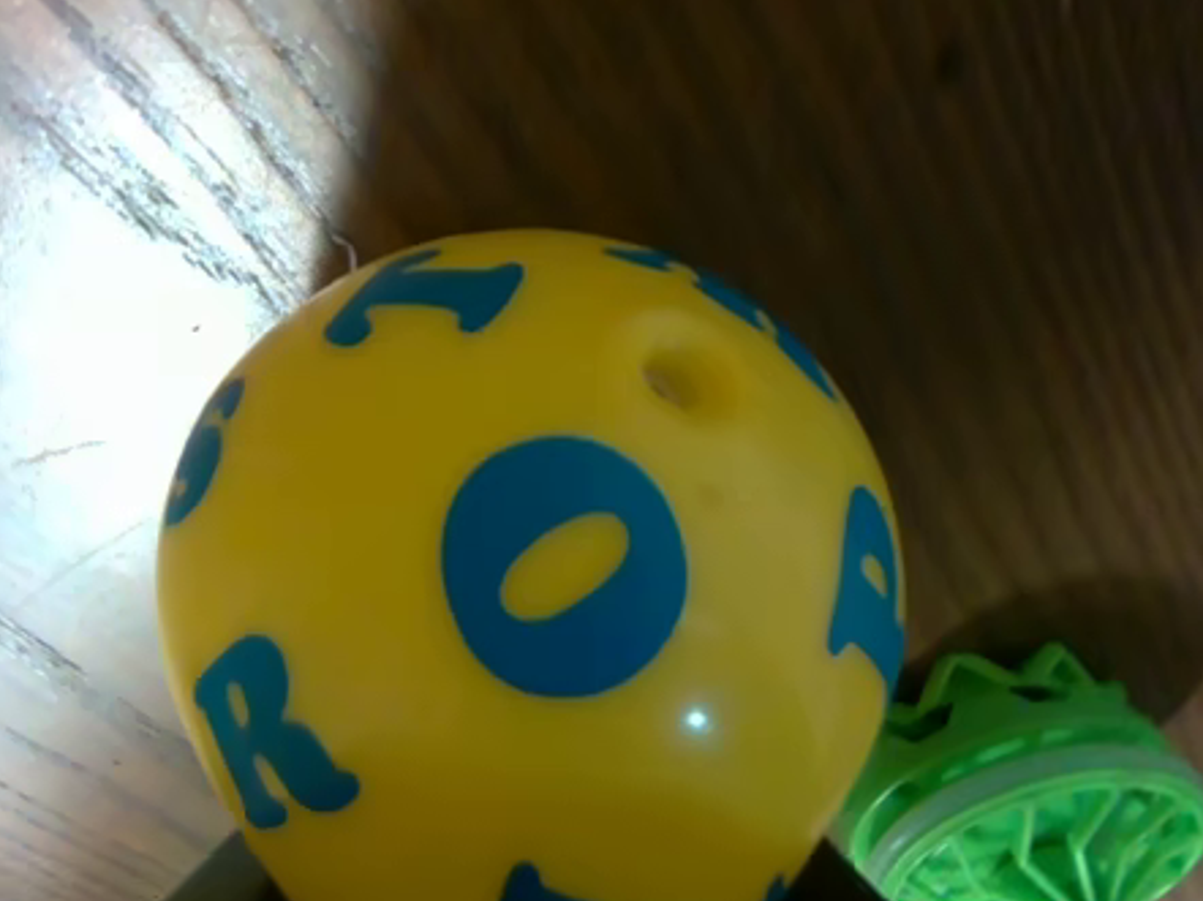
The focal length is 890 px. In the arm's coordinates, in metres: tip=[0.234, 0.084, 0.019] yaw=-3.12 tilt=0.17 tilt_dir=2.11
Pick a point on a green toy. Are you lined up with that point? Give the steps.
Green toy: at (1024, 817)
Spot straight below the gripper: (485, 577)
Offset right in the image ≈ 0.073 m
Offset up in the image ≈ -0.027 m
Image right, in the arm's axes = (cos(yaw), sin(yaw)) = (cos(-3.12), sin(-3.12)) = (-1.000, -0.022)
Image up, in the arm's axes = (-sin(yaw), cos(yaw)) = (0.022, -1.000)
Move = offset right × image right + offset up × image up = 0.073 × (-1.000, -0.022) + (-0.027) × (0.022, -1.000) = (-0.074, 0.025) m
New position = tip + move = (0.234, 0.084) + (-0.074, 0.025) = (0.160, 0.109) m
Length of the move = √((-0.074)² + 0.025²) = 0.078 m
Lined up (within 0.02 m)? 0.078 ≥ 0.02, so no
